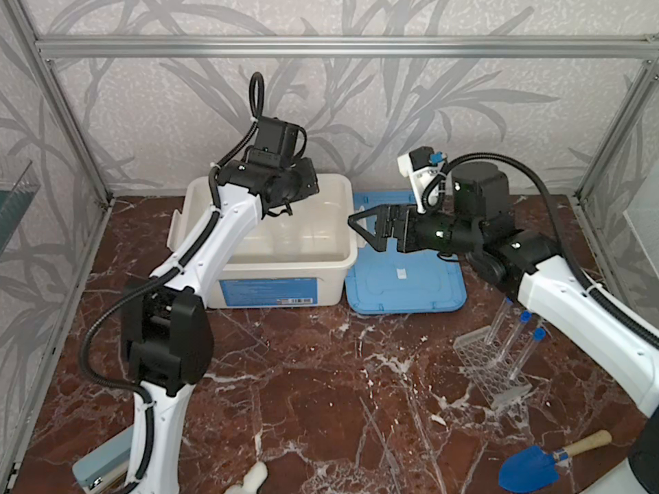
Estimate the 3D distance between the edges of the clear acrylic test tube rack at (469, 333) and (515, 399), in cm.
13.7
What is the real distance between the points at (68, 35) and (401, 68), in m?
0.651
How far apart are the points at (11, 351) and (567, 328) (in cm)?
92.5
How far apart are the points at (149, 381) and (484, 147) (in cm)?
92.2
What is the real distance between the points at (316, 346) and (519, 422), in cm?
38.5
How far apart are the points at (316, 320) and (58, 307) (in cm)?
56.0
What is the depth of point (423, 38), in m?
0.979
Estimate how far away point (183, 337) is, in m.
0.559
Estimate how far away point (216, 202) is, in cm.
65.5
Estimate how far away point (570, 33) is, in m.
0.974
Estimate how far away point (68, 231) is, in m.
1.135
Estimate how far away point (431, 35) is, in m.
0.975
